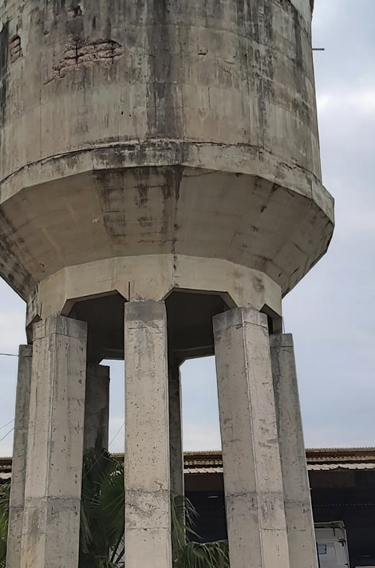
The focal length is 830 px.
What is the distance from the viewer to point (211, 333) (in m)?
15.5

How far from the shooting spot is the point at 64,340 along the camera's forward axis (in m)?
12.4

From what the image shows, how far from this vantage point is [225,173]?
1151 cm

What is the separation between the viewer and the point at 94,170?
37.3 ft

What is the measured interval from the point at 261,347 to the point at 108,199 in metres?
3.11

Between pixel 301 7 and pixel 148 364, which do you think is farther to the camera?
pixel 301 7

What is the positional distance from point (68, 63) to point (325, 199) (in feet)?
14.6

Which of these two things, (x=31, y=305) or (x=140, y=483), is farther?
(x=31, y=305)

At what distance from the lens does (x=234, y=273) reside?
40.7 ft

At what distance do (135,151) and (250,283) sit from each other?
2758mm

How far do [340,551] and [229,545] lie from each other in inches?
469

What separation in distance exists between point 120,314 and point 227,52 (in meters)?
4.91

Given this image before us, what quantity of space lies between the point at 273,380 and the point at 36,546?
4.52m

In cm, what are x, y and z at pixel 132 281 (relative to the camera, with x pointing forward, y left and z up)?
(1195, 79, 4)

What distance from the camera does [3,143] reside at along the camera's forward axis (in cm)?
1271

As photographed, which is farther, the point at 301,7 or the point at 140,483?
the point at 301,7

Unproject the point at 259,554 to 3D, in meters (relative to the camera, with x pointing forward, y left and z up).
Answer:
(10.94, -0.96, -3.59)

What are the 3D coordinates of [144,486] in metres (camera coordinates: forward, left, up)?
(10.94, 0.57, -2.68)

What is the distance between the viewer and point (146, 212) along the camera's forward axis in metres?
11.7

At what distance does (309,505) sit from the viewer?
12754 millimetres

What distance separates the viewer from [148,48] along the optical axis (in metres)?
12.0
